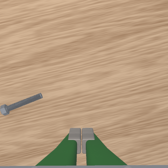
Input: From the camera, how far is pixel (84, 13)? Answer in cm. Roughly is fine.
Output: 17 cm
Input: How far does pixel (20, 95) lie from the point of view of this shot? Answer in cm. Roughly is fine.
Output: 17 cm
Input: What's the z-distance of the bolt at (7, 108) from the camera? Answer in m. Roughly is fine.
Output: 0.17 m
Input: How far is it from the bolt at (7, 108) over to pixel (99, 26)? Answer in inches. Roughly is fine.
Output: 4 in
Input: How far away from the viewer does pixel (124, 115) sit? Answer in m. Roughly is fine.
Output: 0.18 m
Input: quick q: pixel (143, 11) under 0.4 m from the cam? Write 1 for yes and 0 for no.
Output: 1
